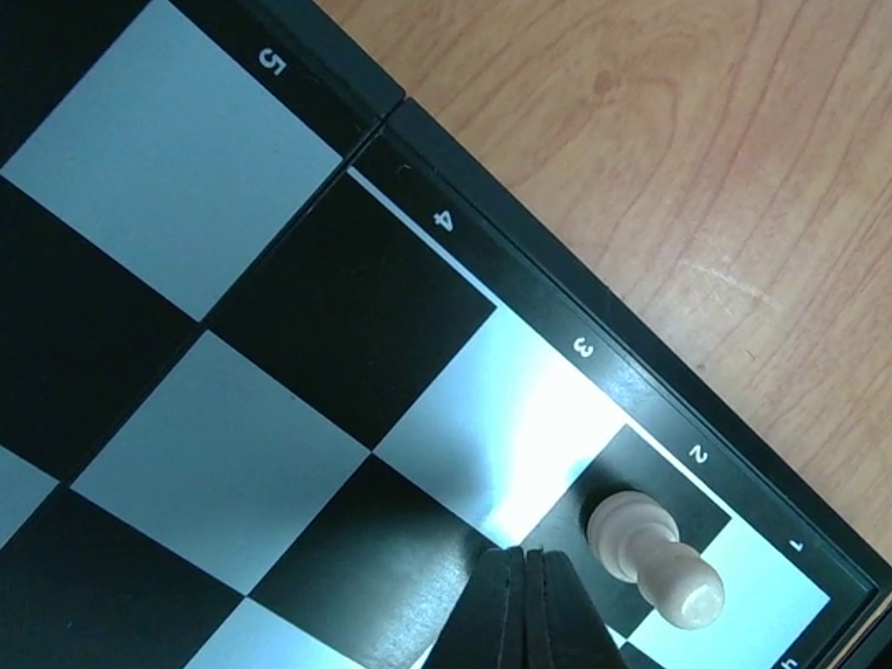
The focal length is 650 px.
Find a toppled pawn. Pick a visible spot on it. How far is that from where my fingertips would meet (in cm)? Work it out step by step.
Where the fingertips would meet: at (527, 589), depth ≈ 9.5 cm
Toppled pawn: at (633, 536), depth ≈ 10.9 cm
Forward = object depth - fingertip depth = 10.9 - 9.5 = 1.4 cm
Right of the fingertips ≈ 1.8 cm
Down from the fingertips ≈ -0.4 cm
Total distance = √(forward² + right² + down²) = √(1.4² + 1.8² + (-0.4)²) = 2.3 cm
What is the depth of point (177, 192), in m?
0.092
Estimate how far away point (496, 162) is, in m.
0.118
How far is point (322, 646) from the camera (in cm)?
11.1
